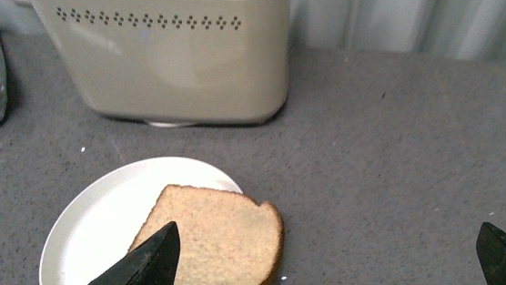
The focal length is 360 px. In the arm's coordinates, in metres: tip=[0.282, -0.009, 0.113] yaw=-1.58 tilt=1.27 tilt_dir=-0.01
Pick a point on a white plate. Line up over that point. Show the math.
White plate: pixel (92, 229)
Going straight down, the gripper lands: below the image
Error right in the image ~ -0.201 m
Error up in the image ~ 0.129 m
Image right, in the arm's axes = (cos(yaw), sin(yaw)) = (cos(-1.58), sin(-1.58)) = (-0.009, -1.000)
Image up, in the arm's axes = (-sin(yaw), cos(yaw)) = (1.000, -0.009)
Move = error right * image right + error up * image up = -0.201 * (-0.009, -1.000) + 0.129 * (1.000, -0.009) = (0.131, 0.200) m
Target = tip + move = (0.282, -0.009) + (0.131, 0.200) = (0.413, 0.191) m
Distance to move = sqrt(0.131**2 + 0.200**2) = 0.239 m
Lined up before moving (within 0.02 m)? 0.239 >= 0.02, so no
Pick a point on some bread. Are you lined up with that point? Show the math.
Bread: pixel (214, 242)
Going straight down, the gripper lands: below the image
Error right in the image ~ -0.076 m
Error up in the image ~ 0.106 m
Image right, in the arm's axes = (cos(yaw), sin(yaw)) = (cos(-1.58), sin(-1.58)) = (-0.009, -1.000)
Image up, in the arm's axes = (-sin(yaw), cos(yaw)) = (1.000, -0.009)
Move = error right * image right + error up * image up = -0.076 * (-0.009, -1.000) + 0.106 * (1.000, -0.009) = (0.107, 0.075) m
Target = tip + move = (0.282, -0.009) + (0.107, 0.075) = (0.389, 0.066) m
Distance to move = sqrt(0.107**2 + 0.075**2) = 0.131 m
Lined up (within 0.02 m)? 0.131 >= 0.02, so no
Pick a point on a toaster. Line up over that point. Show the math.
Toaster: pixel (165, 55)
Going straight down, the gripper lands: below the image
Error right in the image ~ -0.135 m
Error up in the image ~ 0.263 m
Image right, in the arm's axes = (cos(yaw), sin(yaw)) = (cos(-1.58), sin(-1.58)) = (-0.009, -1.000)
Image up, in the arm's axes = (-sin(yaw), cos(yaw)) = (1.000, -0.009)
Move = error right * image right + error up * image up = -0.135 * (-0.009, -1.000) + 0.263 * (1.000, -0.009) = (0.264, 0.133) m
Target = tip + move = (0.282, -0.009) + (0.264, 0.133) = (0.546, 0.124) m
Distance to move = sqrt(0.264**2 + 0.133**2) = 0.296 m
Lined up before moving (within 0.02 m)? 0.296 >= 0.02, so no
